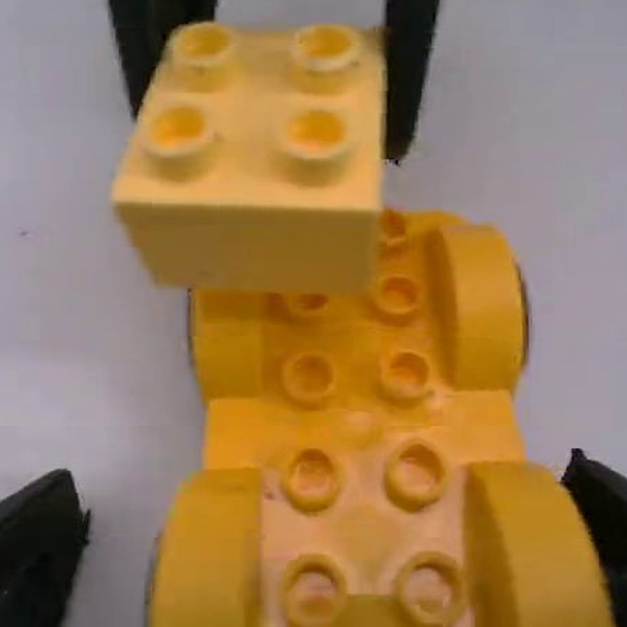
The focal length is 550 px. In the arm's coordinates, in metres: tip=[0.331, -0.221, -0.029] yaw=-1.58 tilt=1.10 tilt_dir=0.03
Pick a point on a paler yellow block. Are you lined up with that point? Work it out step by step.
Paler yellow block: pixel (247, 183)
Spot straight below the gripper: (323, 495)
Error right in the image ≈ -0.005 m
Error up in the image ≈ 0.020 m
Image right, in the arm's axes = (cos(yaw), sin(yaw)) = (cos(-1.58), sin(-1.58)) = (-0.009, -1.000)
Image up, in the arm's axes = (-sin(yaw), cos(yaw)) = (1.000, -0.009)
Move = error right * image right + error up * image up = -0.005 * (-0.009, -1.000) + 0.020 * (1.000, -0.009) = (0.020, 0.005) m
New position = tip + move = (0.331, -0.221) + (0.020, 0.005) = (0.351, -0.216) m
Distance to move = sqrt(0.020^2 + 0.005^2) = 0.021 m
Lined up (within 0.02 m)? 0.021 >= 0.02, so no
